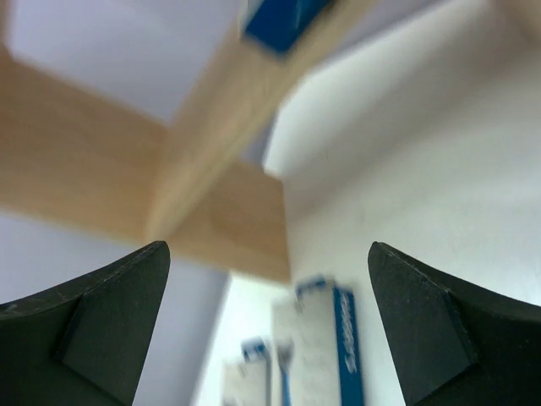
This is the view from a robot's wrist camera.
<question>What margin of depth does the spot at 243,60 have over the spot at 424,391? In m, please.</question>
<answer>I'd say 0.185 meters.</answer>
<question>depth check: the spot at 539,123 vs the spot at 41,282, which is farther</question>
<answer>Looks like the spot at 41,282.</answer>
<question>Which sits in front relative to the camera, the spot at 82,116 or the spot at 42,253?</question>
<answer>That's the spot at 82,116.</answer>
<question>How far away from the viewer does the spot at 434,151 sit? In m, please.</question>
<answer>Depth: 0.347 meters.</answer>
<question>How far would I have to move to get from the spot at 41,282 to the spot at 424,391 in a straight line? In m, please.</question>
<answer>Just about 0.560 meters.</answer>
